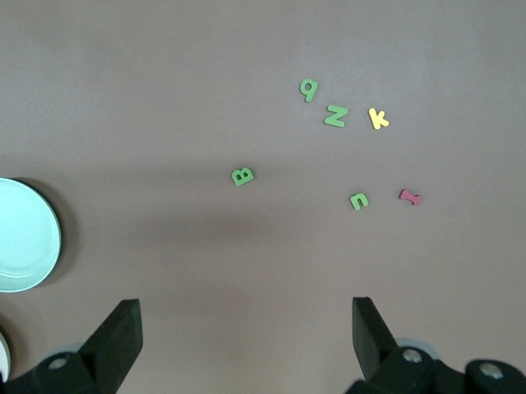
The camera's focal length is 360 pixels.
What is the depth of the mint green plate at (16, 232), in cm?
62.2
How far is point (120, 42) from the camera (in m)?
0.57
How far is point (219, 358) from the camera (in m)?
0.63
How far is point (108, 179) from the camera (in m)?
0.60
